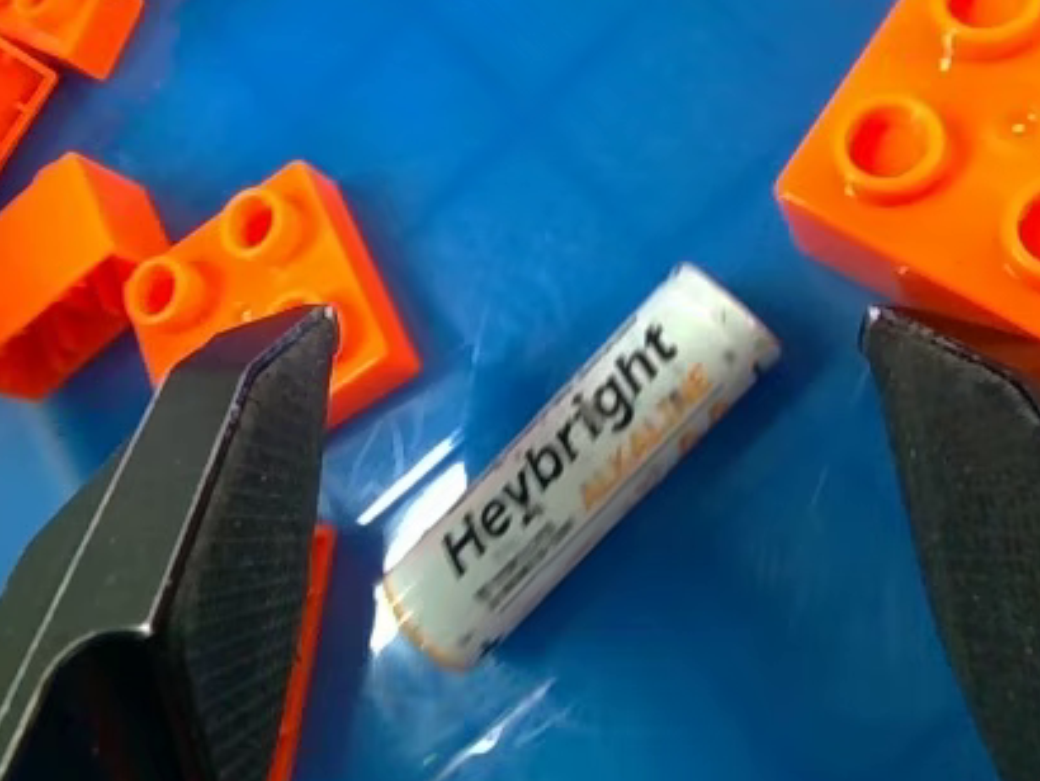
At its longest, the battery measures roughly 5 cm.
